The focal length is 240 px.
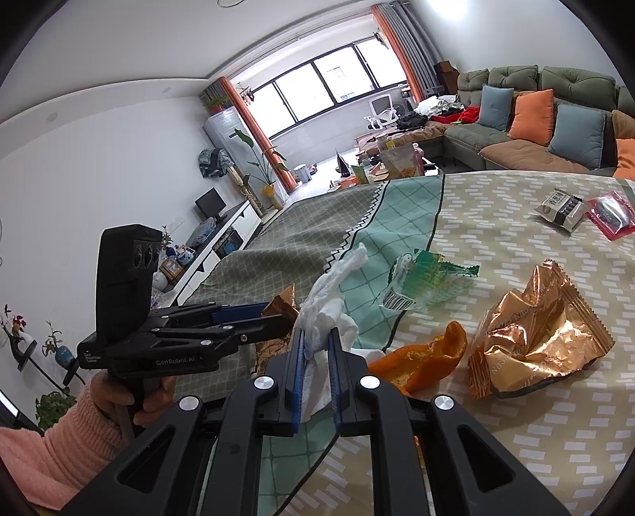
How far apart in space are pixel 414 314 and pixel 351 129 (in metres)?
4.793

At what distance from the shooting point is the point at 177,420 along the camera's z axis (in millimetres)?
55

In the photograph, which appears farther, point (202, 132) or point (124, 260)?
point (202, 132)

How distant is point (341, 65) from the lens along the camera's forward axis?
337.6 centimetres

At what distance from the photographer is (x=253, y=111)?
387.2 cm

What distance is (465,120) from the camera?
1560 mm

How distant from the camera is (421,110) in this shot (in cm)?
210.4

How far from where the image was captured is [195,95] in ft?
9.125

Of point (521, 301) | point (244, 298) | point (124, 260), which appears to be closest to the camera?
point (521, 301)

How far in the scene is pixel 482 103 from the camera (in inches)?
49.79

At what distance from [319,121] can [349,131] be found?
610 mm

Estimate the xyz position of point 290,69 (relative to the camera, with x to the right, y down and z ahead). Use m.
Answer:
(-0.453, -3.992, 3.513)

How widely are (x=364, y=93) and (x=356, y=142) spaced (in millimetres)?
1085

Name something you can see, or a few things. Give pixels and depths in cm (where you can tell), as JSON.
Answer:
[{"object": "red packet", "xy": [611, 214]}, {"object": "clear green wrapper", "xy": [429, 274]}, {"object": "orange peel", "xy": [429, 357], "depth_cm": 11.1}, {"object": "low cluttered table", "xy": [381, 159]}, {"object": "white crumpled tissue", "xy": [330, 302], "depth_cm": 12.0}, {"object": "black-and-white snack packet", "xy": [562, 206]}]

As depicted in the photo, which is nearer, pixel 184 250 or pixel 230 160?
pixel 184 250

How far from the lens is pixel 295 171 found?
377.4cm

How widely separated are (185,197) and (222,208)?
0.505 meters

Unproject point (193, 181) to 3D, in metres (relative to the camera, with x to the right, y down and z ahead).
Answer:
(-1.443, -1.102, 2.533)
